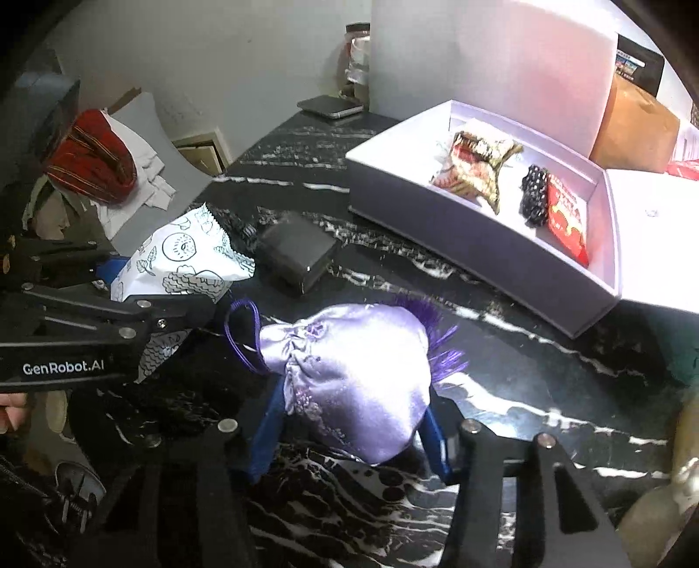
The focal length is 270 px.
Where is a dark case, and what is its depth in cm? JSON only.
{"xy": [297, 249], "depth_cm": 17.4}
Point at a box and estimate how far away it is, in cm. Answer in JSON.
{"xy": [527, 257], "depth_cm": 14.2}
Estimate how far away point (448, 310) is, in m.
0.177
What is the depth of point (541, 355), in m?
0.150
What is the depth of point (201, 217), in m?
0.139
